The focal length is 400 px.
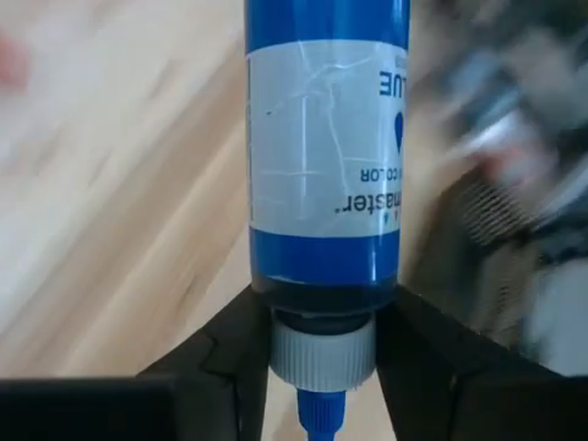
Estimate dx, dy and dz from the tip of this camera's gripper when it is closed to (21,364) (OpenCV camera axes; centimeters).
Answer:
(-13.9, 4.9, 7.6)

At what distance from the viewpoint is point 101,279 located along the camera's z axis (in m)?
0.214

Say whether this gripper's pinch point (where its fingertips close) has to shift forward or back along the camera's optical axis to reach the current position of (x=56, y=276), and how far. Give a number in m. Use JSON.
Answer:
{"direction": "forward", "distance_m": 0.093}

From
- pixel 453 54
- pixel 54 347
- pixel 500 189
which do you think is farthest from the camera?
pixel 453 54

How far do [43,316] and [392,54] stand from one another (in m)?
0.205

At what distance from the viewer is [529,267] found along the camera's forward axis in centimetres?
40.9

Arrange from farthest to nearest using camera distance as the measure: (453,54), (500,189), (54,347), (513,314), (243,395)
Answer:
(453,54)
(500,189)
(513,314)
(54,347)
(243,395)

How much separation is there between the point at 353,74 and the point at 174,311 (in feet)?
0.650

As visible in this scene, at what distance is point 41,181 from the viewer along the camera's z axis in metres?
0.209

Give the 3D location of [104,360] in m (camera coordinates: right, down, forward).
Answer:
(-0.100, 0.074, 0.206)

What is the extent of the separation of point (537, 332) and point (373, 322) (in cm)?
45.7

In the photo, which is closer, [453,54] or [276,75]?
[276,75]

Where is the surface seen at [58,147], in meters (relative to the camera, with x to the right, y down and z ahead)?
(-0.131, -0.041, 0.218)

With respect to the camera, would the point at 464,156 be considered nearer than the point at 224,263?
No

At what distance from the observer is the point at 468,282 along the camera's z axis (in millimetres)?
367

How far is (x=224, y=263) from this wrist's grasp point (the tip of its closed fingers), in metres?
0.156

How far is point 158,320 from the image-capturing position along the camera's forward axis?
0.739 ft

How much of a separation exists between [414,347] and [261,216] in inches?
1.50

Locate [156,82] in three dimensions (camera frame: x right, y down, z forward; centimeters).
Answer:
(-9.1, -9.1, 25.9)

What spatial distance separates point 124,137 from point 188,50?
3.33 inches

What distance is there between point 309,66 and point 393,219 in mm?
33

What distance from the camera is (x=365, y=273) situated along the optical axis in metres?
0.076

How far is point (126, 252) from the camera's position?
0.225 m

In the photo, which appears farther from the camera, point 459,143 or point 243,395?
point 459,143

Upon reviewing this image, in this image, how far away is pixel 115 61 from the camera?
0.811 ft

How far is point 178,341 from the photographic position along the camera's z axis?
22.9 cm

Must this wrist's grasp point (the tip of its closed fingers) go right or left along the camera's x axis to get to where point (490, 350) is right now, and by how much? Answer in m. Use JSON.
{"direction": "right", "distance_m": 0.025}
